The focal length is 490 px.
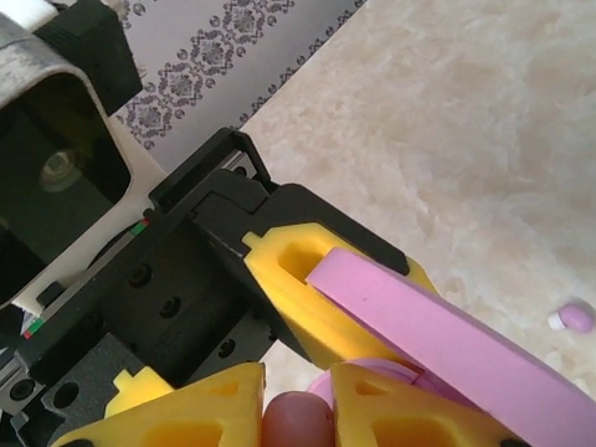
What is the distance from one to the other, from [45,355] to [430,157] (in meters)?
0.409

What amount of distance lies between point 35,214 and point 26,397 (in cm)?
5.6

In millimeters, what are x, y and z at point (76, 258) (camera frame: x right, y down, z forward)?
(-59, 9, 130)

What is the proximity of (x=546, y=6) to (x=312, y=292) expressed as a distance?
493mm

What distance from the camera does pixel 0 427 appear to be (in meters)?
0.357

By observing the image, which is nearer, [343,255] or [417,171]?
[343,255]

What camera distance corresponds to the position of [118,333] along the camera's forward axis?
0.407 ft

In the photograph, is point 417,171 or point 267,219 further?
point 417,171

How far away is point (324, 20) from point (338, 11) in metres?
0.025

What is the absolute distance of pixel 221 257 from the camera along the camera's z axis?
0.449 ft

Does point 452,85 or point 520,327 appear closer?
point 520,327

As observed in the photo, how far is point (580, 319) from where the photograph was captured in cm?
32.7

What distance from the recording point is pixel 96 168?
97mm

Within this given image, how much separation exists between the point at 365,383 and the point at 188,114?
0.640 m

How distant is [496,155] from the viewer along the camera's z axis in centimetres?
42.7

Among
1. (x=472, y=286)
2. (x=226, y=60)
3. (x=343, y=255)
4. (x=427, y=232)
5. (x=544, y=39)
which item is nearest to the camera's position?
(x=343, y=255)

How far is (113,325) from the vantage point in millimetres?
122

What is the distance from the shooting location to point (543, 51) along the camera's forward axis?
45.2 centimetres

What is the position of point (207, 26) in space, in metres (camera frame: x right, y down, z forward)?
(-0.117, -0.255, 0.622)

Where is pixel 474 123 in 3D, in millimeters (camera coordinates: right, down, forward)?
(167, -94, 455)

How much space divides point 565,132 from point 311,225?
36.6 cm

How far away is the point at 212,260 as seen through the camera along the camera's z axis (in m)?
0.141

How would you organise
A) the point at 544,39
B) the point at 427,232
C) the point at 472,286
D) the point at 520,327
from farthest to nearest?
the point at 544,39 > the point at 427,232 > the point at 472,286 > the point at 520,327
